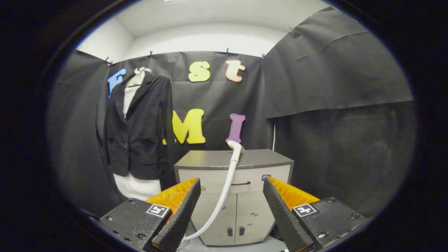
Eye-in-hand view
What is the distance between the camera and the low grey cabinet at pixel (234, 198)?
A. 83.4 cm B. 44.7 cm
B. 44.7 cm

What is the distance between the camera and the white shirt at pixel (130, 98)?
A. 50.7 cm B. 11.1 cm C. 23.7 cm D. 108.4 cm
A. 50.7 cm

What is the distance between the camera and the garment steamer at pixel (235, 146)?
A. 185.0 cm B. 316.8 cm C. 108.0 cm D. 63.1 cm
D. 63.1 cm

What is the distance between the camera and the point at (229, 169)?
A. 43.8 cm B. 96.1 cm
A. 43.8 cm

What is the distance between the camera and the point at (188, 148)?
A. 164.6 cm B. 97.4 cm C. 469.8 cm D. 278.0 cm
B. 97.4 cm

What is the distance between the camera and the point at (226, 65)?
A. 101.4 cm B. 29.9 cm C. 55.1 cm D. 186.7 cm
A. 101.4 cm

